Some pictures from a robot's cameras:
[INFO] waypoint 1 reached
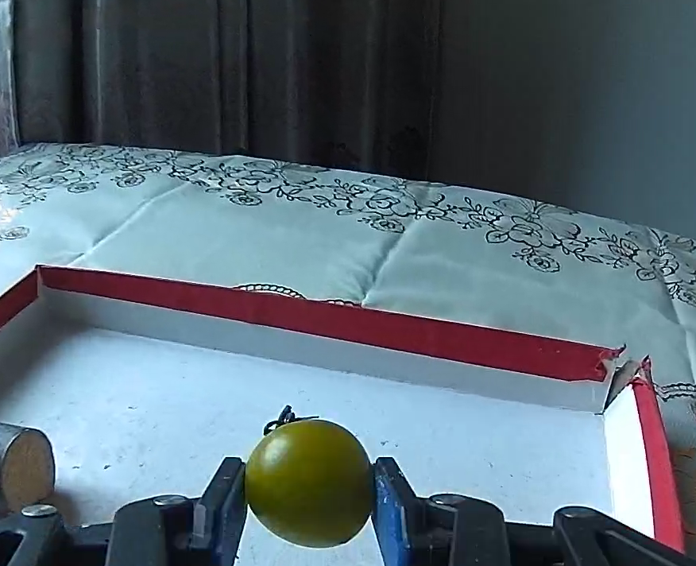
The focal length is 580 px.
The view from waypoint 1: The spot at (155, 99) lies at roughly seven hundred sixty-seven millimetres from the camera.
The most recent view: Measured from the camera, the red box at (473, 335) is two hundred seventy-five millimetres away.
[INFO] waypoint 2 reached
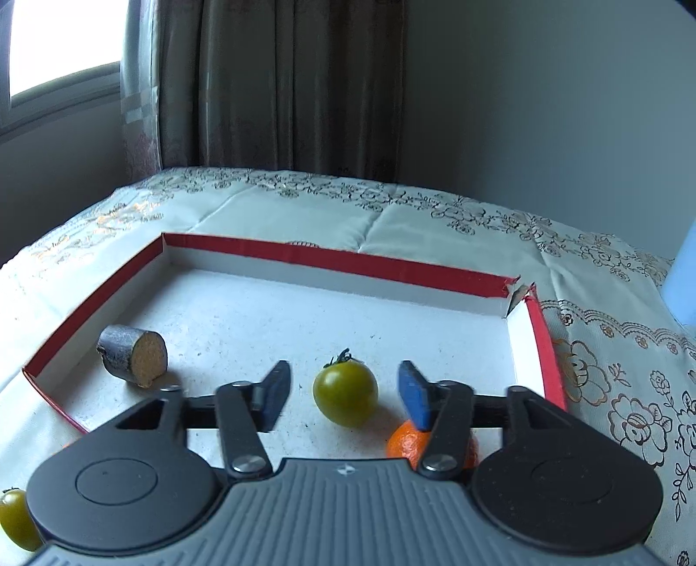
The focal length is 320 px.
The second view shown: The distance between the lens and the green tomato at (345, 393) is one hundred forty-three millimetres.
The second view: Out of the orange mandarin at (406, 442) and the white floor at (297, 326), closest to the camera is the orange mandarin.
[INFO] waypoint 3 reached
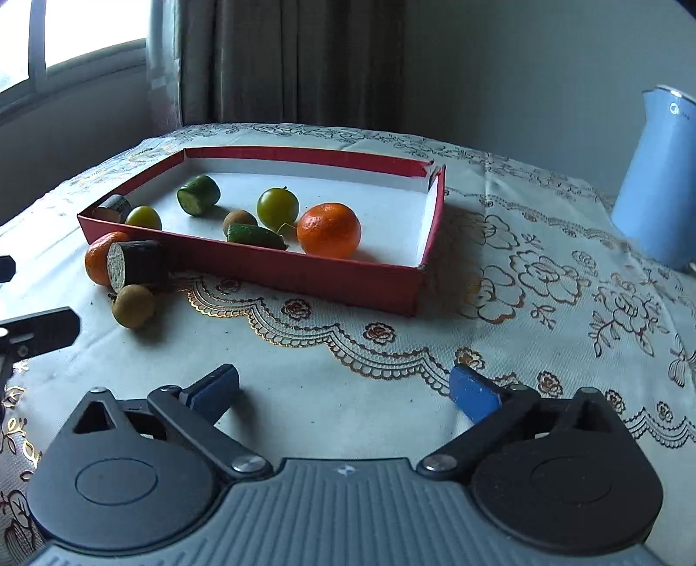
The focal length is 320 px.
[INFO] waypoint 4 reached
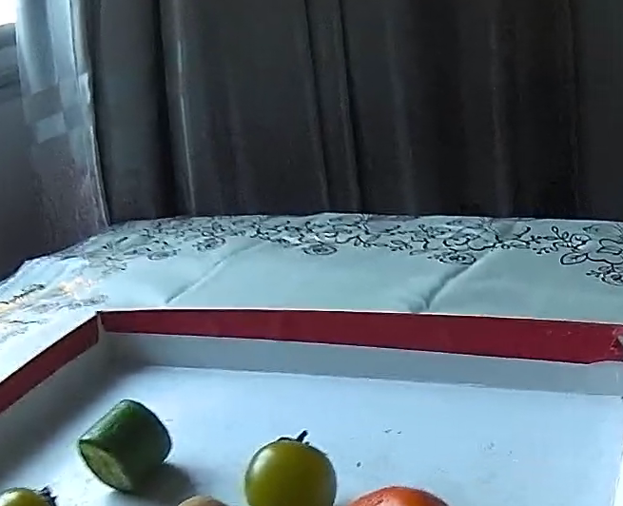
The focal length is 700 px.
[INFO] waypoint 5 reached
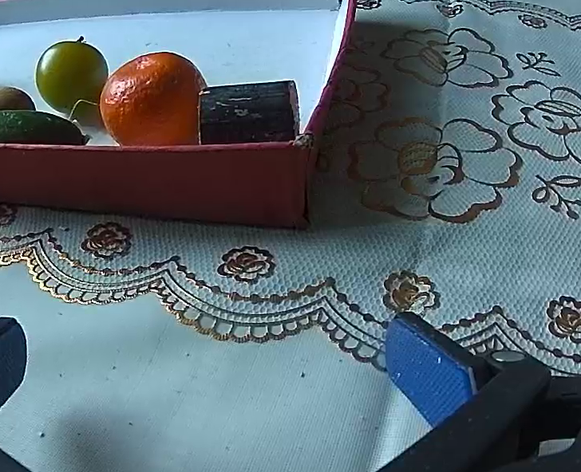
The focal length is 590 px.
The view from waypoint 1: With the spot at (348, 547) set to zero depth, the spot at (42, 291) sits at one hundred one millimetres.
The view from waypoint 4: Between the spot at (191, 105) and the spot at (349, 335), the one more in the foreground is the spot at (349, 335).
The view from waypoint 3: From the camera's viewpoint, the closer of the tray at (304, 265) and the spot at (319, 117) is the tray at (304, 265).
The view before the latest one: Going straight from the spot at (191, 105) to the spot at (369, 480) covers six hundred sixty-eight millimetres.
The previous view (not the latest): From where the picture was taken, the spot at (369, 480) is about two hundred seventy-seven millimetres away.
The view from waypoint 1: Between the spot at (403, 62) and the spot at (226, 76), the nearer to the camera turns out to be the spot at (226, 76).
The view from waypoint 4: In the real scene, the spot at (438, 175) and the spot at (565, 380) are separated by eight hundred forty-eight millimetres, point to point.
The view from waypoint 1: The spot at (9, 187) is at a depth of four hundred ninety-seven millimetres.
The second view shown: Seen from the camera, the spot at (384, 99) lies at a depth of one thousand thirty-four millimetres.
